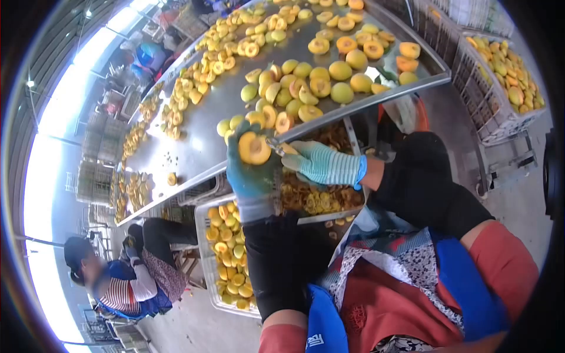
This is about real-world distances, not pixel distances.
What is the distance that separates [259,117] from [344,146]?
0.417m

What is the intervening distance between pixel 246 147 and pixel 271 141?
0.048m

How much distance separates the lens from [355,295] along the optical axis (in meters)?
0.196

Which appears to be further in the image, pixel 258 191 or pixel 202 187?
pixel 202 187

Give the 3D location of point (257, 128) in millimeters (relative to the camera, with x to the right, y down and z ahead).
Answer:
(-47, -84, 331)

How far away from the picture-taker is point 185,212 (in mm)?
1065

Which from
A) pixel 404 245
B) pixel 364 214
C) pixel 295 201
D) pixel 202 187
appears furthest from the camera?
pixel 202 187

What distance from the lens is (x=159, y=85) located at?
1.136m

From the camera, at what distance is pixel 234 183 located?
0.990 ft

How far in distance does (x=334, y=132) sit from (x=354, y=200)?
0.312 m

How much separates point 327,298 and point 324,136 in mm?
625

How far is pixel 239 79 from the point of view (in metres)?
0.669

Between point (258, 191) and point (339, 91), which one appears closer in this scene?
point (258, 191)

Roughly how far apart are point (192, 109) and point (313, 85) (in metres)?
0.623

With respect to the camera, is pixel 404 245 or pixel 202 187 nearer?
pixel 404 245

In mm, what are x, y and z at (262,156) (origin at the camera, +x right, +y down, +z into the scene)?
(-35, -32, 324)

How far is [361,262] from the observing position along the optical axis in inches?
10.29

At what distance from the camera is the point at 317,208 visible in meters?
0.623

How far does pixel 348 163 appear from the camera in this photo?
0.895 feet

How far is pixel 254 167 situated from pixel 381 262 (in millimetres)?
256

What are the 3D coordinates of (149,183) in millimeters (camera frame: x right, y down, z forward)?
(-766, 54, 841)

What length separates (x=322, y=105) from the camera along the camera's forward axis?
442 millimetres

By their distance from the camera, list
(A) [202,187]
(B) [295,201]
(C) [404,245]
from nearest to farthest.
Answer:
(C) [404,245], (B) [295,201], (A) [202,187]
